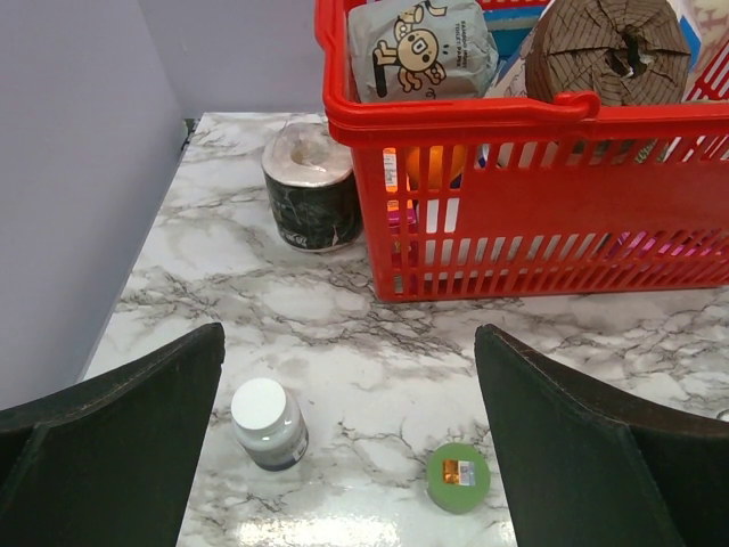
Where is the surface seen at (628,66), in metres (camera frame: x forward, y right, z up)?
(0.293, 0.173, 0.141)

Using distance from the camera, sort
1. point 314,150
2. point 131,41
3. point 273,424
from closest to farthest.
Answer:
point 273,424, point 314,150, point 131,41

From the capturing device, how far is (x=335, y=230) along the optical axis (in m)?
0.484

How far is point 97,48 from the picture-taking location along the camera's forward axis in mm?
488

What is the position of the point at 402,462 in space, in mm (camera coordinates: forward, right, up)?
(369, 29, -152)

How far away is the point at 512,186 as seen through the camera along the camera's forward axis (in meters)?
0.321

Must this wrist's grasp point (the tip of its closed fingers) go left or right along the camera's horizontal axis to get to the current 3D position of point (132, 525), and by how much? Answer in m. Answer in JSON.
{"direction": "left", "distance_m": 0.043}

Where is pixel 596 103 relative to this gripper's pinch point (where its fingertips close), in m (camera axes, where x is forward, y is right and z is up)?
(0.105, 0.138, 0.120)

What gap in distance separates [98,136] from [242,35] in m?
0.242

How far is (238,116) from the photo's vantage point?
0.682 m

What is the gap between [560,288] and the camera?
44.9cm

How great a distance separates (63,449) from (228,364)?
1.205 ft

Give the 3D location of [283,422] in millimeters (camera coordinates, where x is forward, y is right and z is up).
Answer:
(312, -59, -100)

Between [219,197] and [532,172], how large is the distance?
0.403 metres

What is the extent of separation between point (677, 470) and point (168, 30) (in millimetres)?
721

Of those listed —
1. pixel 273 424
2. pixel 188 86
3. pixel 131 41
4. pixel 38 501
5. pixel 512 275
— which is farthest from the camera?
pixel 188 86

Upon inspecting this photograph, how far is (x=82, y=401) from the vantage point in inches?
3.35

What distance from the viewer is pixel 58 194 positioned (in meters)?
0.435

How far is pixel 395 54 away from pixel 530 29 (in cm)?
18.4

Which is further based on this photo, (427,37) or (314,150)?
(314,150)

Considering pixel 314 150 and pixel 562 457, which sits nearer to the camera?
pixel 562 457

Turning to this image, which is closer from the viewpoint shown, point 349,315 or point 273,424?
point 273,424

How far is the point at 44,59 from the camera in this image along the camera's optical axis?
41.4cm

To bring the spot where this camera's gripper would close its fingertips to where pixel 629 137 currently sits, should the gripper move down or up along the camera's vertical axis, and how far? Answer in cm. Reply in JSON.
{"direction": "up", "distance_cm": 10.6}

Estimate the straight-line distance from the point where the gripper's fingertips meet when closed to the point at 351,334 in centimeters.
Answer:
29.8

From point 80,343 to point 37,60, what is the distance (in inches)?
10.75

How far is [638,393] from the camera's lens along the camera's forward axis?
0.401m
